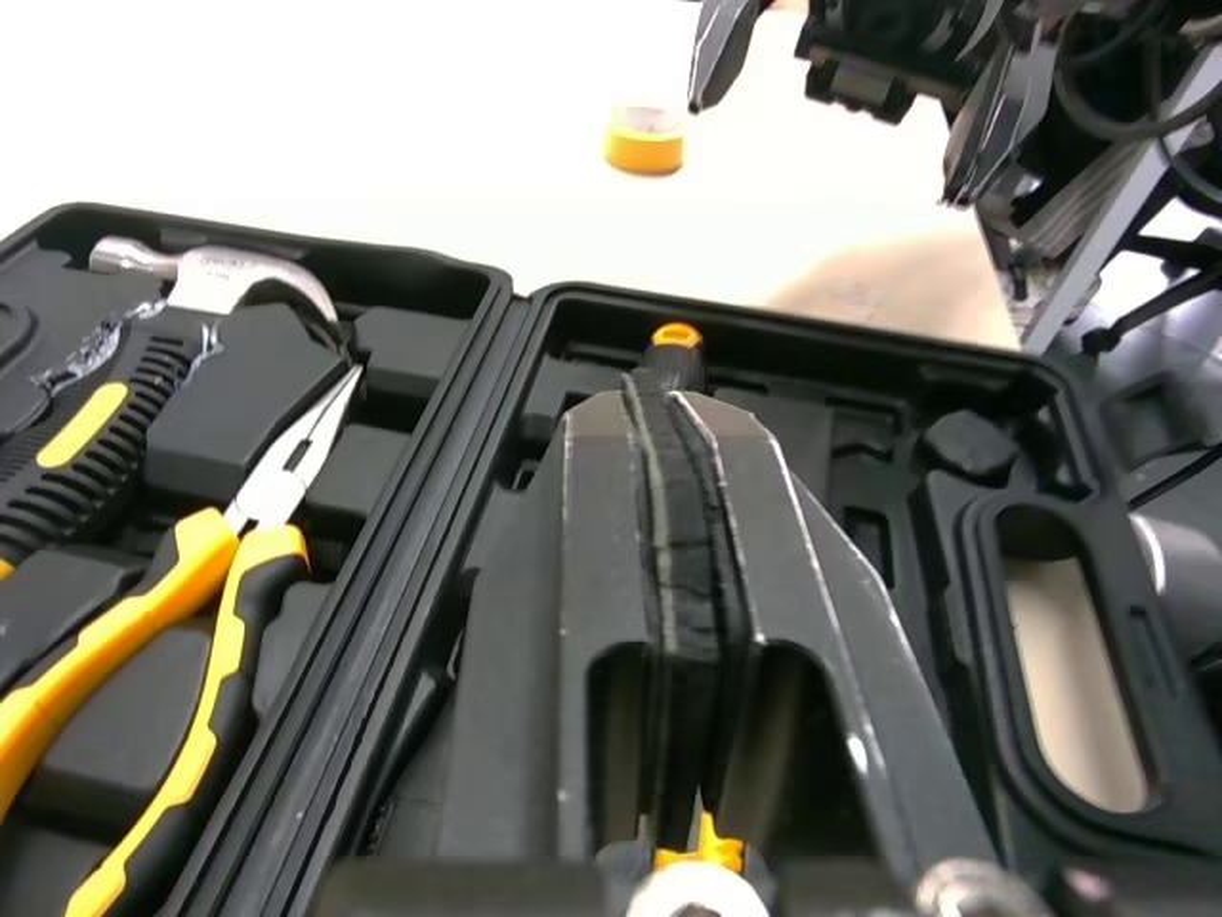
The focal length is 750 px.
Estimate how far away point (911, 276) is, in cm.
37.6
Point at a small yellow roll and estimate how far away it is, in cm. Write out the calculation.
Location: (644, 144)
Endpoints: (604, 140), (682, 140)
Size in pixels = 682 - 604 = 78 px
Actual size ≈ 4.7 cm
Distance = focal length * actual size / size in pixels = 750 * 4.7 / 78 = 45.2 cm
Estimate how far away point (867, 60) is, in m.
0.262
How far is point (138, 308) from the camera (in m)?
0.247
